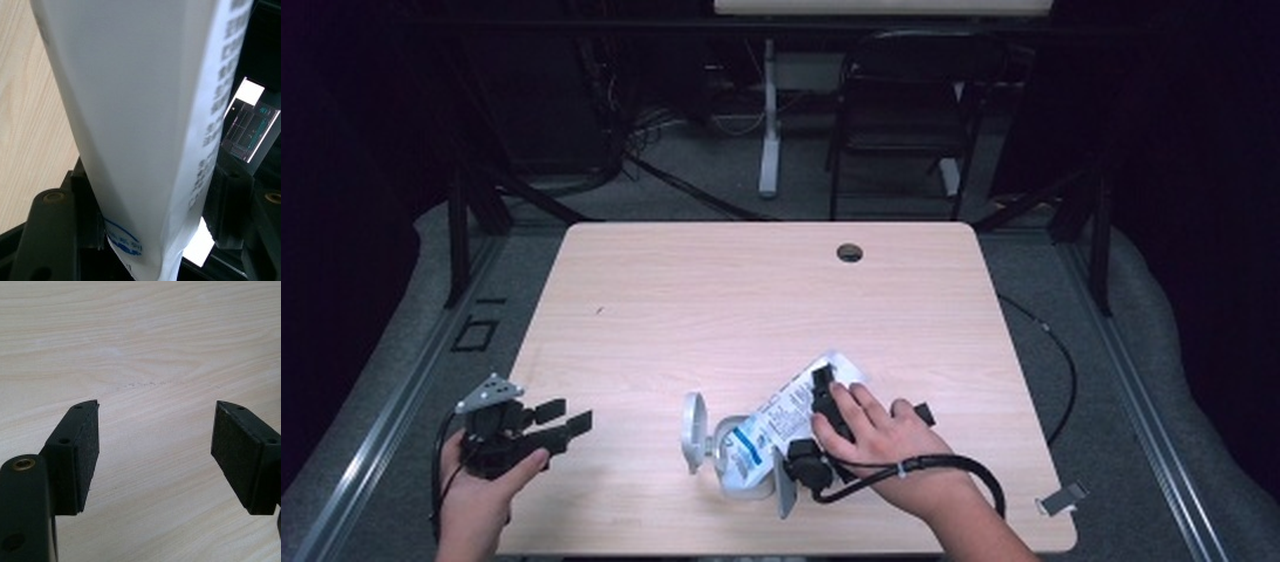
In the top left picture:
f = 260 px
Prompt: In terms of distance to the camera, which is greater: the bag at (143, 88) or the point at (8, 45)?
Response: The point at (8, 45) is deeper.

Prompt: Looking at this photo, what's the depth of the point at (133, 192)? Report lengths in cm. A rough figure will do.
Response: Approximately 7 centimeters.

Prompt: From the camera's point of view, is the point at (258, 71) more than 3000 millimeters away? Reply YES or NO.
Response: NO

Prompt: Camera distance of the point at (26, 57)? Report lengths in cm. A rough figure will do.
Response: Estimated at 22 centimeters.

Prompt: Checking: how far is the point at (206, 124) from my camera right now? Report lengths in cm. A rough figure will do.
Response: 6 centimeters, roughly.

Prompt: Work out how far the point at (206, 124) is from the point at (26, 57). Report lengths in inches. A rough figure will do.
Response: Around 8 inches, point to point.

